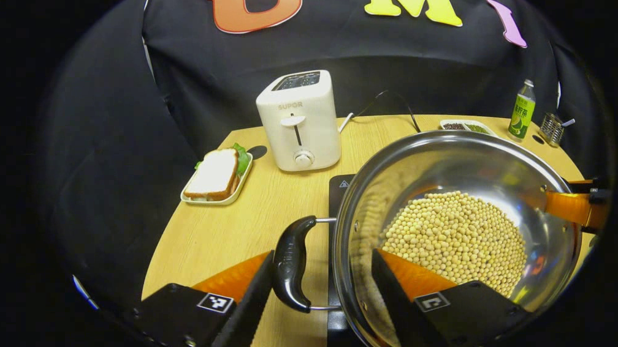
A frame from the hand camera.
I want the one farther from the camera, pixel 265,54 or pixel 407,251.
A: pixel 407,251
B: pixel 265,54
B: pixel 265,54
From where the camera sits, does pixel 270,172 lie nearer than pixel 419,85?
A: Yes
B: No
A: Yes
depth of pixel 284,220
A: 28.2cm
B: 40.9cm
C: 19.5cm
A: 28.2cm
How far from the camera would you say pixel 375,128 is?
A: 85.6cm
B: 46.4cm
C: 25.2cm
B: 46.4cm
Estimate how far from the lens pixel 404,186 is.
A: 12.1cm
B: 20.3cm
B: 20.3cm
From pixel 404,186, how far is pixel 407,251?
A: 16.3cm
B: 8.3cm
B: 8.3cm
